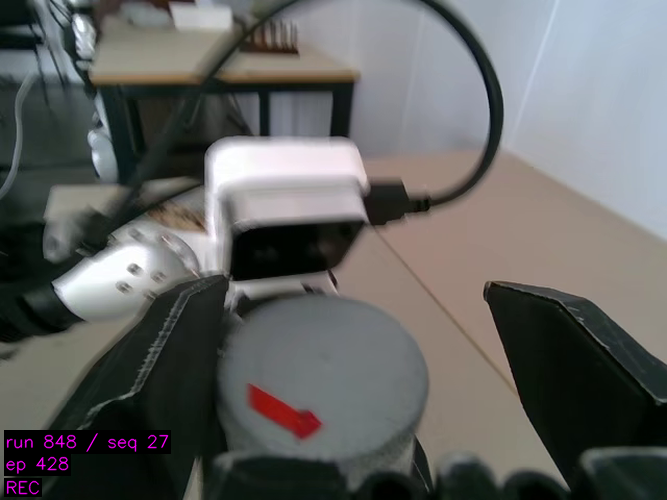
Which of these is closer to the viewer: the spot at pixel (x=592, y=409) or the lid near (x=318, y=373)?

The spot at pixel (x=592, y=409).

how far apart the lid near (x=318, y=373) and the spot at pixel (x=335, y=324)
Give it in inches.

0.6 inches.

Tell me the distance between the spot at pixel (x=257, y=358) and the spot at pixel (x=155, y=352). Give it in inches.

1.5 inches.

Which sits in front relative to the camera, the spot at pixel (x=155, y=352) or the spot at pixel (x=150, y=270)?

The spot at pixel (x=155, y=352).

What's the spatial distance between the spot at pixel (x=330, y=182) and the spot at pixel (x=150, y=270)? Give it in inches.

5.0 inches.

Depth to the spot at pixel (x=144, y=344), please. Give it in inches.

2.5 inches.

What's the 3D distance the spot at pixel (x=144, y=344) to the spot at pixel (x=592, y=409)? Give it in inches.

2.8 inches.

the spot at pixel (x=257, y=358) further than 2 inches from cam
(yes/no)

Yes.

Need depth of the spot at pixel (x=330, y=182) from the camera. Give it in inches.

4.9 inches.

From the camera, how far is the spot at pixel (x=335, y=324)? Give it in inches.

4.3 inches.

